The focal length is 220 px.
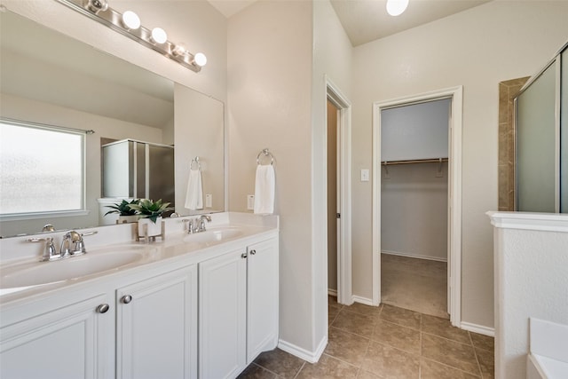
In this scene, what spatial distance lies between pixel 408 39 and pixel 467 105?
822 mm

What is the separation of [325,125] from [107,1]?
4.77 ft

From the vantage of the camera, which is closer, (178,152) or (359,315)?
(178,152)

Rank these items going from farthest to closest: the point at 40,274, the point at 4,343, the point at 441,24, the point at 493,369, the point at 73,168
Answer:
the point at 441,24 → the point at 493,369 → the point at 73,168 → the point at 40,274 → the point at 4,343

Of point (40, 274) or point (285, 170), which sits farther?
point (285, 170)

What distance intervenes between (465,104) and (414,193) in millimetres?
1975

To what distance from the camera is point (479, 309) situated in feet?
5.98

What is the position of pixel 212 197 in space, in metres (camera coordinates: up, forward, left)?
(-0.07, 1.83, 0.59)

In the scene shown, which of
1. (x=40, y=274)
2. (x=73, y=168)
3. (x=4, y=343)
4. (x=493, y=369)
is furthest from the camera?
(x=493, y=369)

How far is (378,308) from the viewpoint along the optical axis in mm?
2186

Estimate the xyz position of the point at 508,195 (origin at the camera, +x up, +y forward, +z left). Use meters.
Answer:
(-0.05, 1.72, -1.75)

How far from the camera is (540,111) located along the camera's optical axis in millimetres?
1421

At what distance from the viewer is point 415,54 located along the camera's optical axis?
2.05 meters

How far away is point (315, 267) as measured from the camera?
156cm

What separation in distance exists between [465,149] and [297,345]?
2.04m

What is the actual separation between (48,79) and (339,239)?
2.30m

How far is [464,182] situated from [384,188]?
1.96m

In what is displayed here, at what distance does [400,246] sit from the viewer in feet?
12.2

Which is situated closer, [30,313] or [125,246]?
[30,313]

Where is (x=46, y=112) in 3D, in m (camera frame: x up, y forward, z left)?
(0.37, 1.06, 1.14)

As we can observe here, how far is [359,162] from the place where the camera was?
7.47 ft

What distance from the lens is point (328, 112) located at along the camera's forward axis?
8.29 feet

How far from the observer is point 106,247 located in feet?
3.77
